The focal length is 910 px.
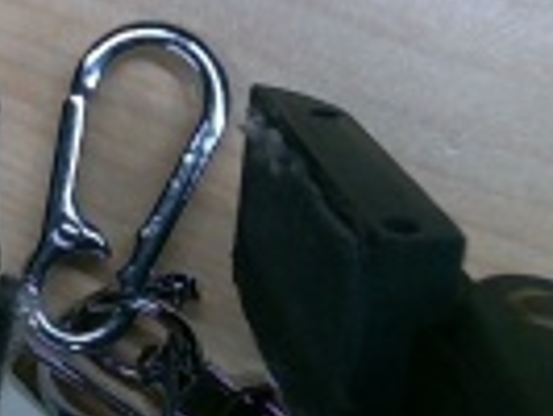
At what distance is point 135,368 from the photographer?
127 mm

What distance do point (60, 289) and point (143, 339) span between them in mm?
13

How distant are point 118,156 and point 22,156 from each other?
0.014m

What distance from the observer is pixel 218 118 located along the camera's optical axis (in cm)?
12.8

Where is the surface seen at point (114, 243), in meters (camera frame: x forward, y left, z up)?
(0.128, 0.023, -0.005)

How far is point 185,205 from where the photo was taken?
0.422 feet

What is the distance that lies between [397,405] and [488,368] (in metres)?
0.012

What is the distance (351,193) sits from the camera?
81mm

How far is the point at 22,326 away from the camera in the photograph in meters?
0.117

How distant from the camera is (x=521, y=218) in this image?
139 millimetres

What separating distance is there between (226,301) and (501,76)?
0.164 feet

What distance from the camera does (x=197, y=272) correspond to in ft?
0.430

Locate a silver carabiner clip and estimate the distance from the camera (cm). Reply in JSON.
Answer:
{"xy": [143, 156], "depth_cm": 12.8}

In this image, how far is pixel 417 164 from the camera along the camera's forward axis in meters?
0.136

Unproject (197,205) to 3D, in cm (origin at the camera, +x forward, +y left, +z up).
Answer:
(13.1, 1.2, 0.0)
